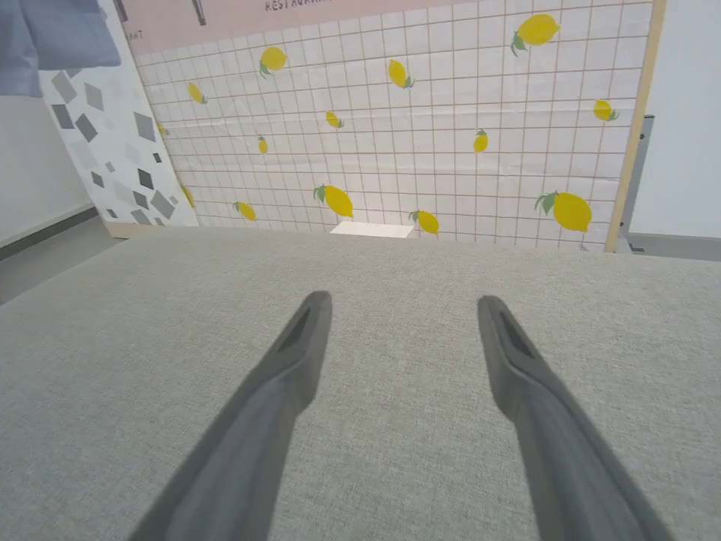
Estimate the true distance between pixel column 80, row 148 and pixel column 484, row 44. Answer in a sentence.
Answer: The distance is about 132.5 centimetres.
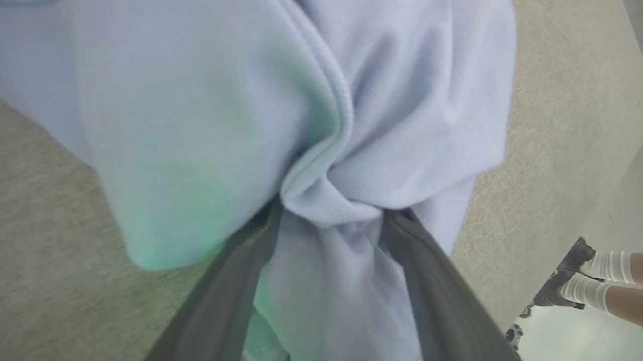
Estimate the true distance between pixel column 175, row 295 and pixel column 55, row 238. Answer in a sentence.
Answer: The distance is about 4.6 centimetres.
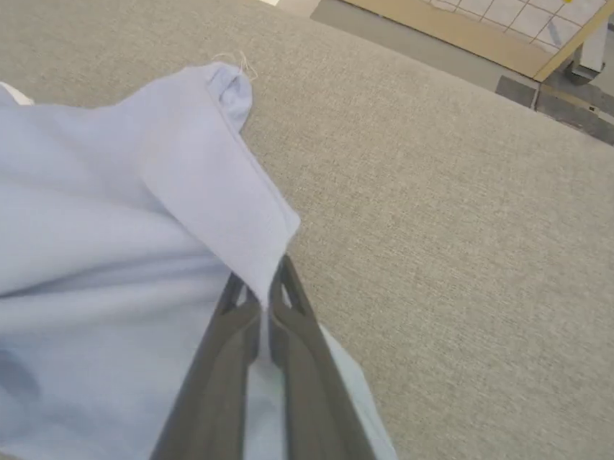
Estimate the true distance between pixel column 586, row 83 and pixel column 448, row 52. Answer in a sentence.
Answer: The distance is about 23.0 centimetres.
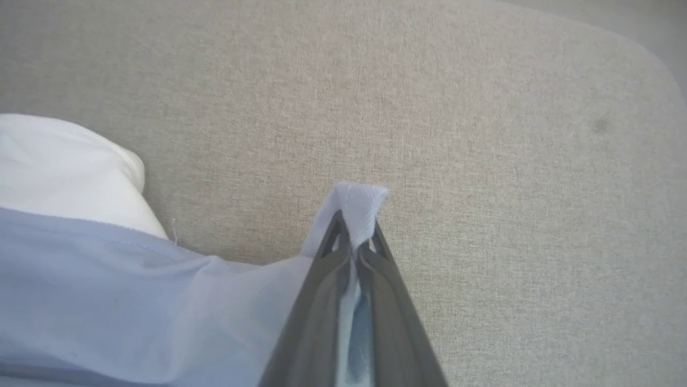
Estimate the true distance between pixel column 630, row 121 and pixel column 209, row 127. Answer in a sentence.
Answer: The distance is about 33.9 centimetres.
